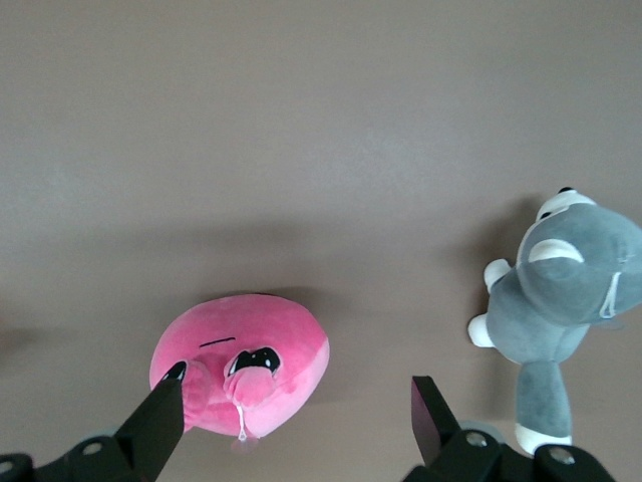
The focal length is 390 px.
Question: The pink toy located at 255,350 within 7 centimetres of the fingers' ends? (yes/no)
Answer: no

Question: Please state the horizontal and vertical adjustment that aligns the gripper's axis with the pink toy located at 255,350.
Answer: left by 4.6 centimetres, down by 5.2 centimetres

